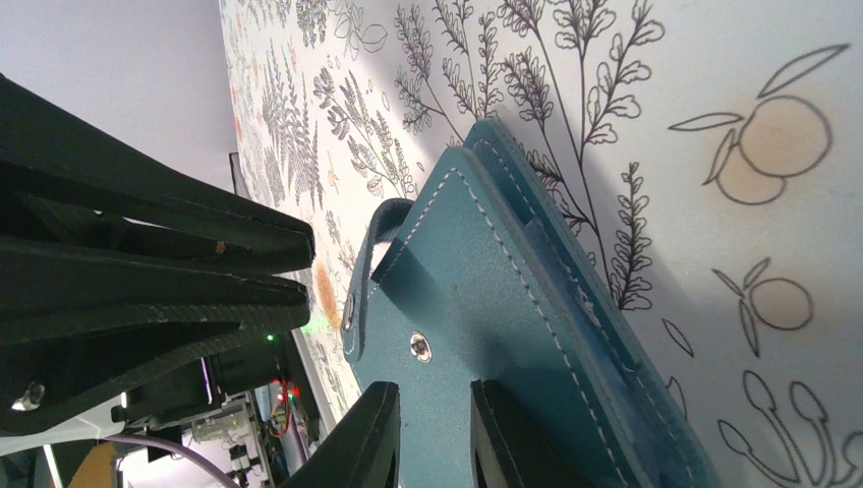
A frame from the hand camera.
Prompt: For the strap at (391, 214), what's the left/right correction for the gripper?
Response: Left by 15 mm

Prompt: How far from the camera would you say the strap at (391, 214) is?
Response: 121 mm

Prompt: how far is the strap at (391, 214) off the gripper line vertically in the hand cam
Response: Up by 28 mm

